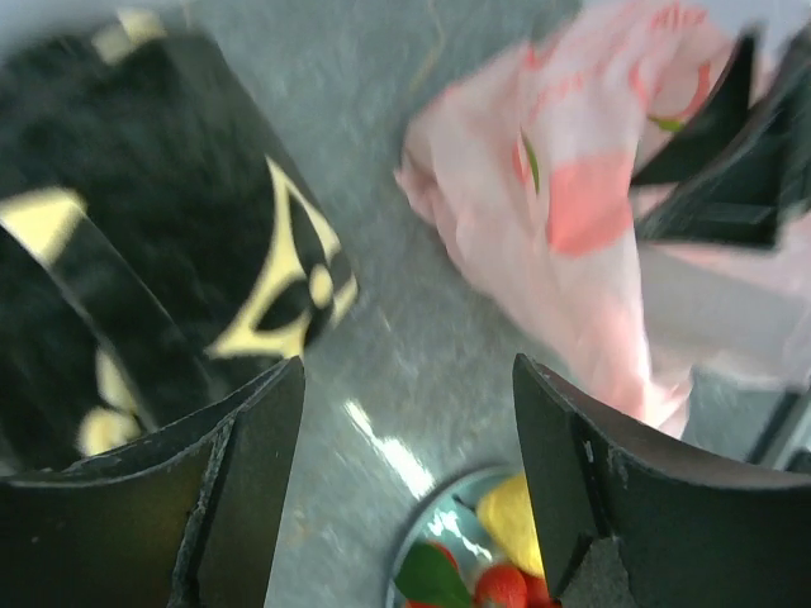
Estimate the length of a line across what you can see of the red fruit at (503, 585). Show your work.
True size: about 3.6 cm
Edge pixels: (477, 585), (526, 585)
Apparent size = 526 - 477 = 49 px
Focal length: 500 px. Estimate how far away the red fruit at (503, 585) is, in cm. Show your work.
Distance = focal length * true size / apparent size = 500 * 3.6 / 49 = 36.7 cm
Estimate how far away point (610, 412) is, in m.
0.103
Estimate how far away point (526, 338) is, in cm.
47.4
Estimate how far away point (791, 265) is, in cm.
28.6
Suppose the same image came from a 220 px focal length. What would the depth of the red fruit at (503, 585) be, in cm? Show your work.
Distance = focal length * true size / apparent size = 220 * 3.6 / 49 = 16.2 cm
